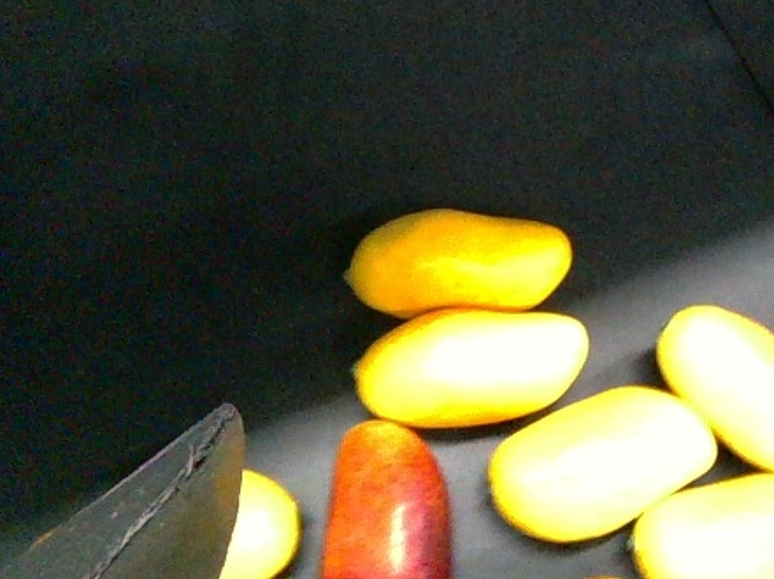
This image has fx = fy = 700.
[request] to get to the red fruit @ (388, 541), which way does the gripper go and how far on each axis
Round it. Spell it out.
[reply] left by two inches / down by seven inches / forward by five inches
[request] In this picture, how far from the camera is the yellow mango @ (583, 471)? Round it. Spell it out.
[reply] thirteen inches
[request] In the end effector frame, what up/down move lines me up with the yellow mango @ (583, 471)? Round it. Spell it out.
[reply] down by seven inches
